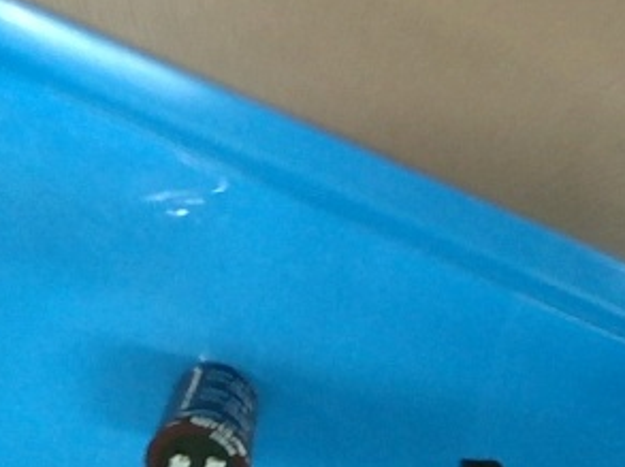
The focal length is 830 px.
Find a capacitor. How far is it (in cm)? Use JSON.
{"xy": [199, 459], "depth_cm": 22.8}
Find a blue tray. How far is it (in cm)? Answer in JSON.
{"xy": [5, 220], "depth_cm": 27.0}
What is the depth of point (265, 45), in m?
0.26
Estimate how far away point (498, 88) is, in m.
0.26
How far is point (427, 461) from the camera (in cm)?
27.5
